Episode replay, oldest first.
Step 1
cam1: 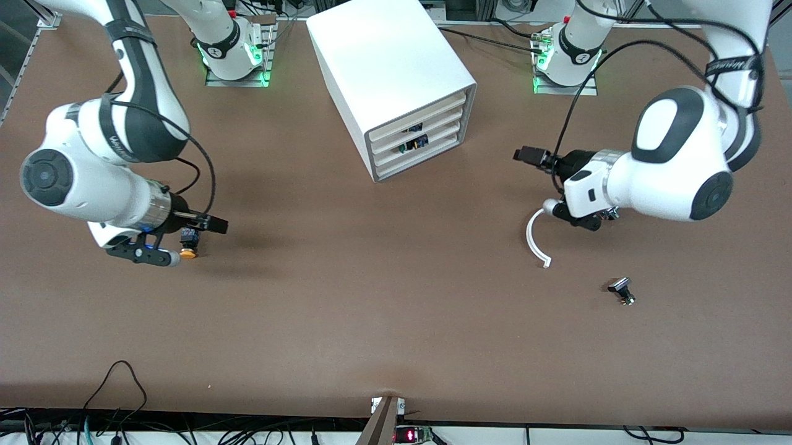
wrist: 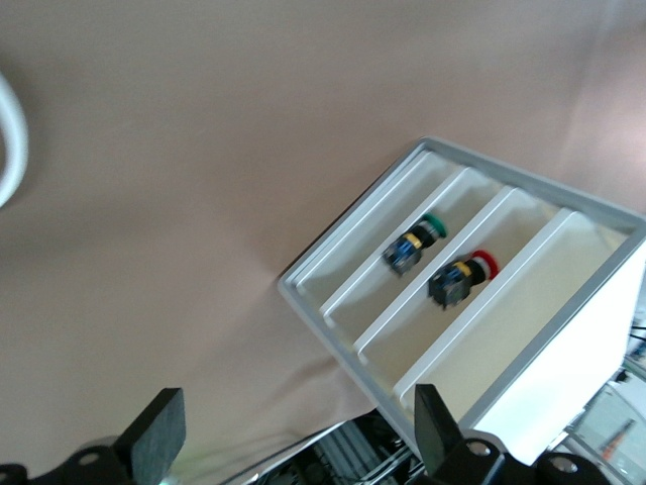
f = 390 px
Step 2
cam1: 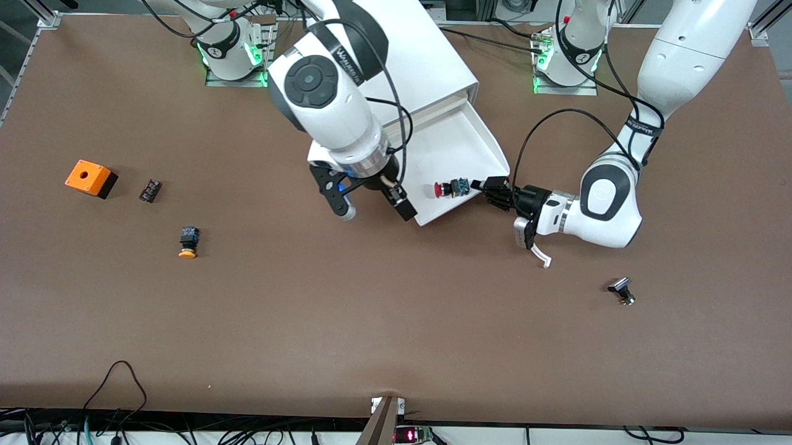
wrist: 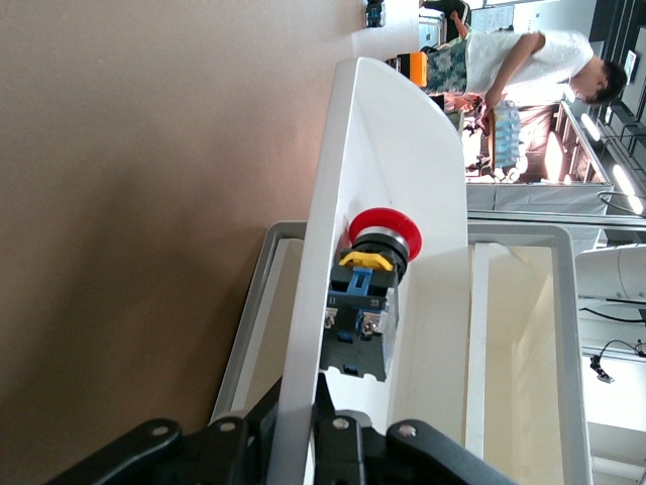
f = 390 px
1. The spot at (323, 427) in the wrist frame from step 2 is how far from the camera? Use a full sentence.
The distance between the camera and the spot at (323, 427) in the wrist frame from step 2 comes out to 4.5 inches.
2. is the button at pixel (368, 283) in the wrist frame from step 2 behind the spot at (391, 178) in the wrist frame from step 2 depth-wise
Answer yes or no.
no
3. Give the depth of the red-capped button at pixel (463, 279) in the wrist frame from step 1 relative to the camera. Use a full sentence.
The red-capped button at pixel (463, 279) in the wrist frame from step 1 is at a depth of 16.3 inches.
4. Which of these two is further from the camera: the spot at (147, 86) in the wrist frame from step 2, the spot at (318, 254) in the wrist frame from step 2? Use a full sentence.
Checking the spot at (147, 86) in the wrist frame from step 2 against the spot at (318, 254) in the wrist frame from step 2, the farther from the camera turns out to be the spot at (147, 86) in the wrist frame from step 2.
